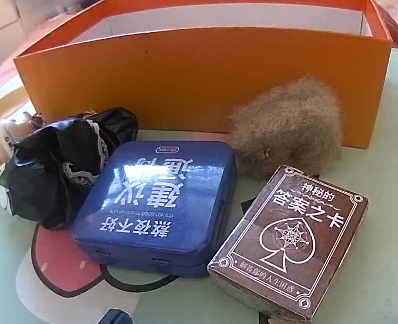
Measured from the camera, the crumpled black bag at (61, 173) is 15.4 centimeters away.
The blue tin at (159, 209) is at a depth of 12.9 centimeters.
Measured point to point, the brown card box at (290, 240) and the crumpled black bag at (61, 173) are 11.6 centimeters apart.
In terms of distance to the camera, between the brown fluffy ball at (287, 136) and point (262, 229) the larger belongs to the brown fluffy ball at (287, 136).
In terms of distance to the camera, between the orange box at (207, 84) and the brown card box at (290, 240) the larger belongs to the orange box.
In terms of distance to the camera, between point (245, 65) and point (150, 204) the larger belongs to point (245, 65).
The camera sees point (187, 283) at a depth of 12.6 centimeters.
